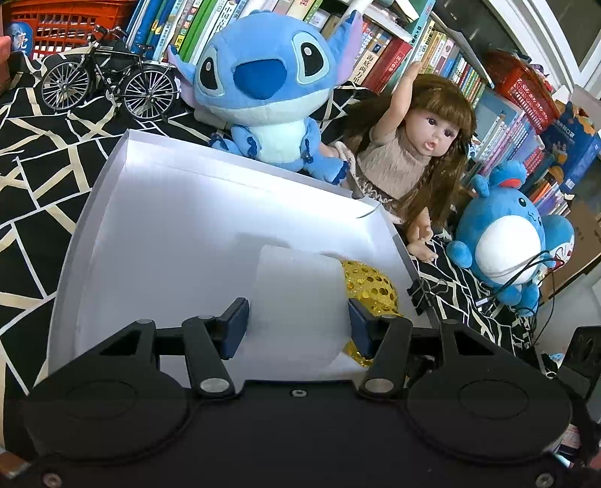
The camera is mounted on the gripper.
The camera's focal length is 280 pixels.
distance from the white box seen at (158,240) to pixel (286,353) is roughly 13 centimeters
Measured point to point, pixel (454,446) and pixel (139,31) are 42 centimeters apart.
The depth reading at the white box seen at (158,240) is 19 centimeters.
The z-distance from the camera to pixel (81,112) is 23 centimeters.
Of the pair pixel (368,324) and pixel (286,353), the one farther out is pixel (286,353).
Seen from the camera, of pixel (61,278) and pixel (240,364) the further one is pixel (240,364).
